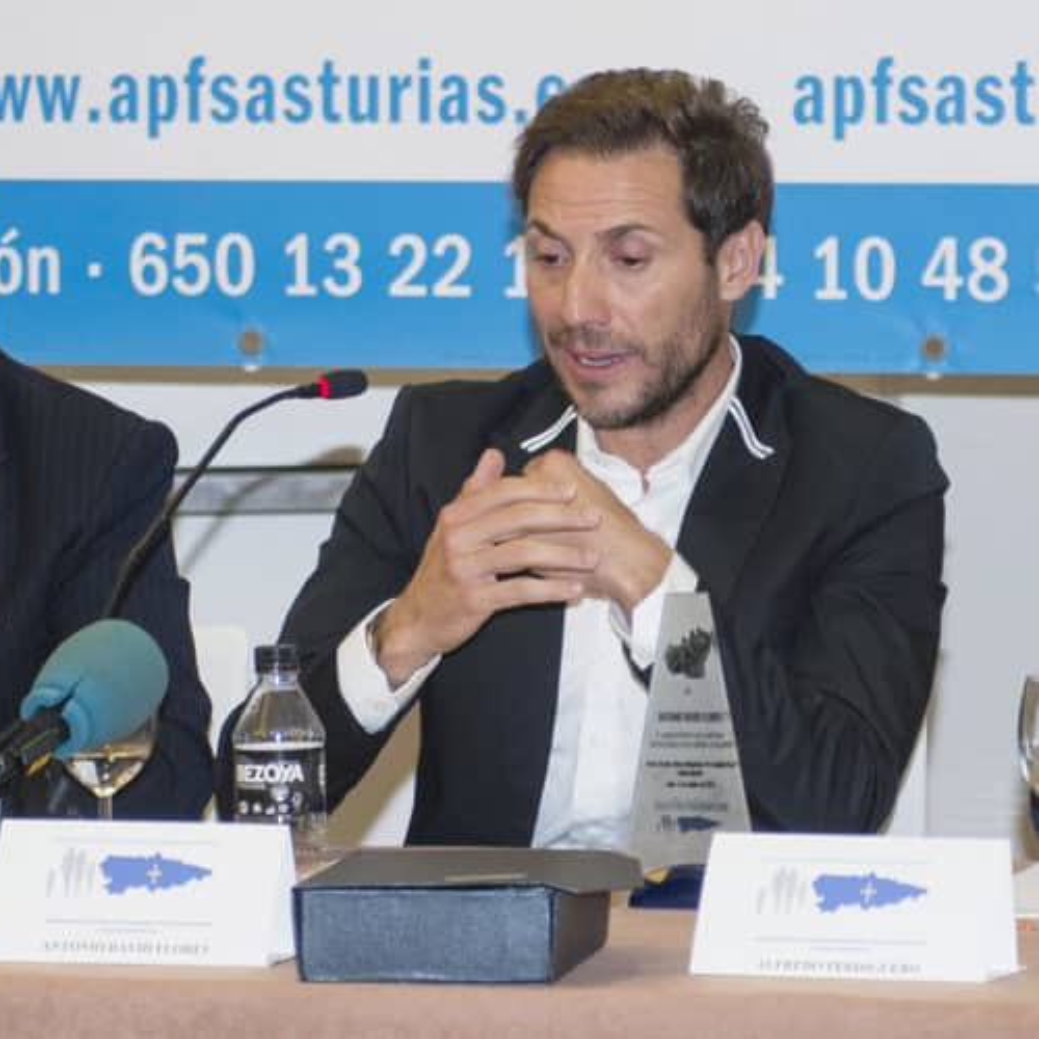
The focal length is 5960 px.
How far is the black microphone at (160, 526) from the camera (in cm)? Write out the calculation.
Edge pixels: (103, 609), (365, 372)
Actual size parallel to the image plane ≈ 26.6 cm
Size in the image = √((365 - 103)² + (609 - 372)²) = 353 px
Distance from the camera = focal length × actual size / size in the image = 5960 × 26.6 / 353 = 449.1 cm
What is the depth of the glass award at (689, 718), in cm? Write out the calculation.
Edge pixels: (689, 591), (689, 866)
Actual size parallel to the image plane ≈ 20.1 cm
Size in the image = 866 - 591 = 275 px
Distance from the camera = focal length × actual size / size in the image = 5960 × 20.1 / 275 = 435.6 cm
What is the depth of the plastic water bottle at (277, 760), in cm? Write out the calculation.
Edge pixels: (294, 648), (294, 843)
Actual size parallel to the image plane ≈ 14.7 cm
Size in the image = 843 - 648 = 195 px
Distance from the camera = focal length × actual size / size in the image = 5960 × 14.7 / 195 = 449.3 cm
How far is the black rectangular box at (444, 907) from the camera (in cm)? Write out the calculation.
Edge pixels: (292, 892), (630, 892)
Actual size parallel to the image plane ≈ 22.4 cm
Size in the image = 630 - 292 = 338 px
Distance from the camera = focal length × actual size / size in the image = 5960 × 22.4 / 338 = 395.0 cm
